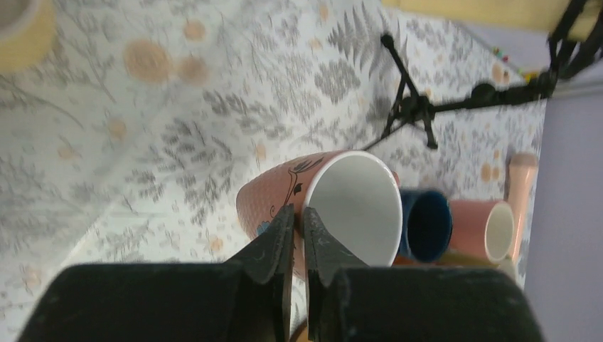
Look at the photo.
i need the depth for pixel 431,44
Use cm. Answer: 49.6 centimetres
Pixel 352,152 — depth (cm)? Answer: 17.0 centimetres
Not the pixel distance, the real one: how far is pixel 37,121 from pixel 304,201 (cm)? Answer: 23.4 centimetres
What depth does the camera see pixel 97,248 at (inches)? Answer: 10.3 inches
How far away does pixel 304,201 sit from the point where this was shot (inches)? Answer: 5.6 inches
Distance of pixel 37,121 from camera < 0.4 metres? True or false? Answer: true
